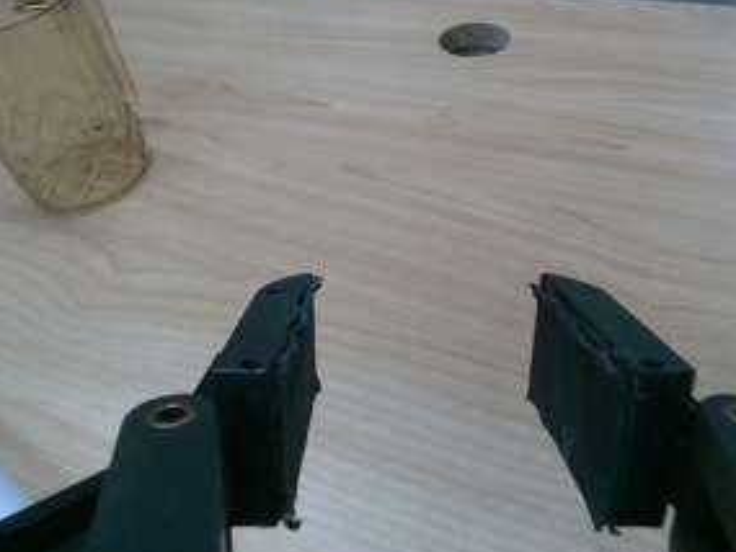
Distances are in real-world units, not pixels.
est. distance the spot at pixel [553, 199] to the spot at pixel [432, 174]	6 cm
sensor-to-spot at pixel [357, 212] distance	29 cm
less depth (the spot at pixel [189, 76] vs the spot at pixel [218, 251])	the spot at pixel [218, 251]
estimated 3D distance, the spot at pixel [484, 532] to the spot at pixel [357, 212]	16 cm
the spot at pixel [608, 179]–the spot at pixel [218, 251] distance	20 cm
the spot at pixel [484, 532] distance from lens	18 cm
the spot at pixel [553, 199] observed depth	28 cm
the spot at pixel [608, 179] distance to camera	28 cm
